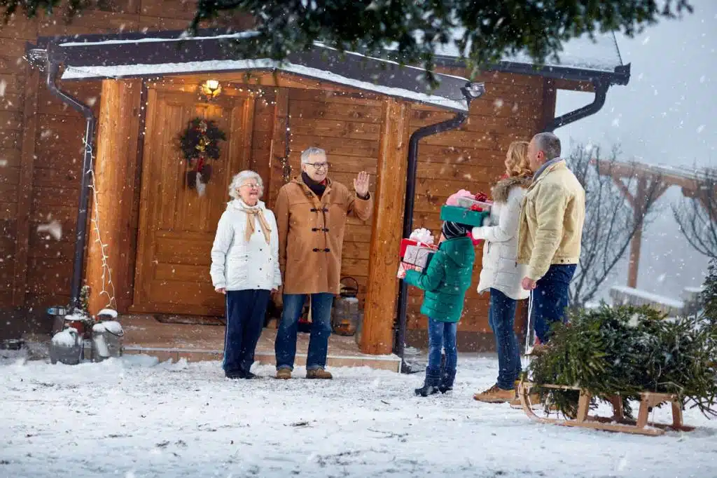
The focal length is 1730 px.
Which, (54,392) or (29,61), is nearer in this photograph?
(54,392)

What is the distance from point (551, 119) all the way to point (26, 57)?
617cm

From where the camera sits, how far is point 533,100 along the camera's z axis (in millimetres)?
19900

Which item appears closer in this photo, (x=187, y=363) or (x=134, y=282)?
(x=187, y=363)

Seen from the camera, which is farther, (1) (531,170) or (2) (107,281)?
(2) (107,281)

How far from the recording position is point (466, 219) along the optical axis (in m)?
12.1

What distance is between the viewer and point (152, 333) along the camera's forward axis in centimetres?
1640

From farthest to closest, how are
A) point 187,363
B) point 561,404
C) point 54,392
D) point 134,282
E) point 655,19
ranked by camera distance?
point 134,282, point 187,363, point 54,392, point 561,404, point 655,19

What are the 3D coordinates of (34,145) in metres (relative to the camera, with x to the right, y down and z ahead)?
(-3.33, -0.96, 17.78)

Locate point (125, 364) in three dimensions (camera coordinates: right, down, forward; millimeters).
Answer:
(-1939, 1041, 14406)

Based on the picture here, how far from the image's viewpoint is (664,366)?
10082mm

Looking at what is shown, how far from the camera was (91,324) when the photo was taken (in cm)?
1481

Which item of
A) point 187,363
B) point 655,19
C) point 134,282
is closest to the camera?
point 655,19

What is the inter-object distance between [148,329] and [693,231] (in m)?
18.7

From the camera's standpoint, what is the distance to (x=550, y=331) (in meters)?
10.8

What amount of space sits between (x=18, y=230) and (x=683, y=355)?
9443mm

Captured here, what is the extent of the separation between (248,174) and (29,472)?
227 inches

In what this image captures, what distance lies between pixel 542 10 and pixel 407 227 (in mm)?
7800

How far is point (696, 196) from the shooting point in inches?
1323

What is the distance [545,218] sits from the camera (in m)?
11.1

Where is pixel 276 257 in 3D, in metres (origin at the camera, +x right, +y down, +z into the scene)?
(-0.65, 0.15, 13.71)

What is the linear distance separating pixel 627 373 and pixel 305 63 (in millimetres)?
5681

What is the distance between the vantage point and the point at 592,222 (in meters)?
33.5
